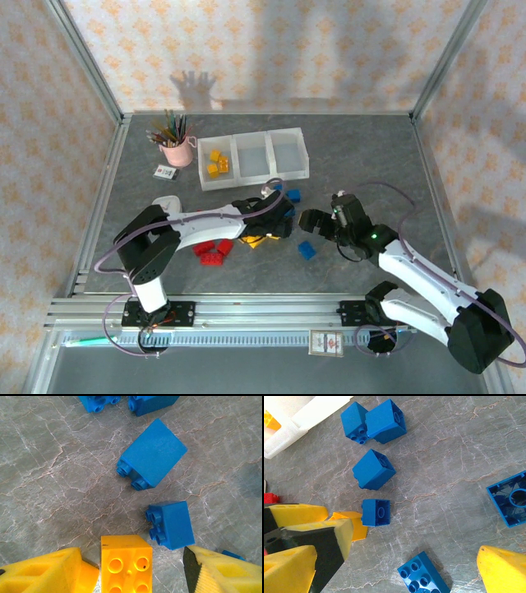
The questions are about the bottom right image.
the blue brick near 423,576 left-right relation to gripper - Right
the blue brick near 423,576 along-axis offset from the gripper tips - 38 millimeters
